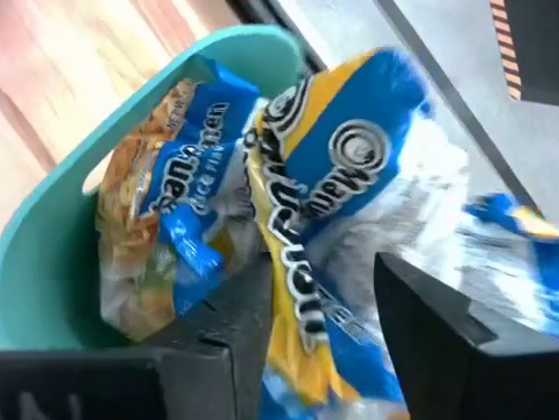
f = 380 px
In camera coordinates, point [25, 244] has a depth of 10.6 cm.
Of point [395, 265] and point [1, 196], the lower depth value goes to point [395, 265].
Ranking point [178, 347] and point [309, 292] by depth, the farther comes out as point [309, 292].
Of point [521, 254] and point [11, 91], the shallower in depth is point [521, 254].
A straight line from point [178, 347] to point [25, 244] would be 7.1 cm long.
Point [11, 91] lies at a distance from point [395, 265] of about 17.7 cm.
